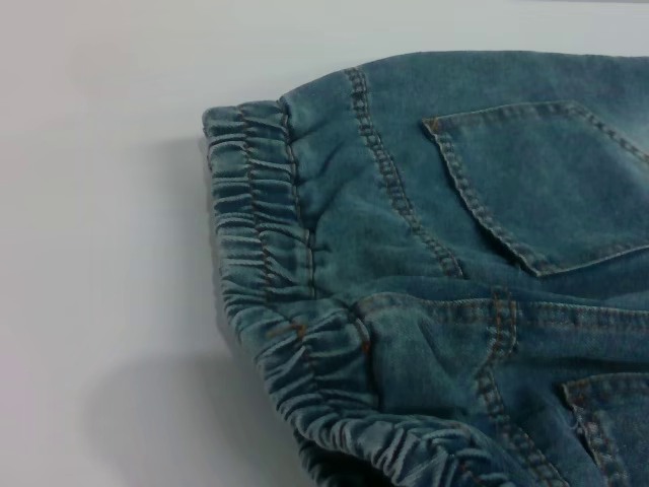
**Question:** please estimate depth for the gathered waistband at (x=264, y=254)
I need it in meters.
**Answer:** 0.267

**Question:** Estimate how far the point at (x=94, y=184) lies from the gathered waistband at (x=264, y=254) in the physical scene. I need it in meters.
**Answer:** 0.091

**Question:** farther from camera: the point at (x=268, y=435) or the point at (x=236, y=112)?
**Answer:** point at (x=236, y=112)

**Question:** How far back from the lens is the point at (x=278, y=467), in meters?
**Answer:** 0.233

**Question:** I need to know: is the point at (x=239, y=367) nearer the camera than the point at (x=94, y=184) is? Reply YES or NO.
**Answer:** YES

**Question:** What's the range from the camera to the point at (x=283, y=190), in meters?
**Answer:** 0.285

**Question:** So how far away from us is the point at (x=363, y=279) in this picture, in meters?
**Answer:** 0.270

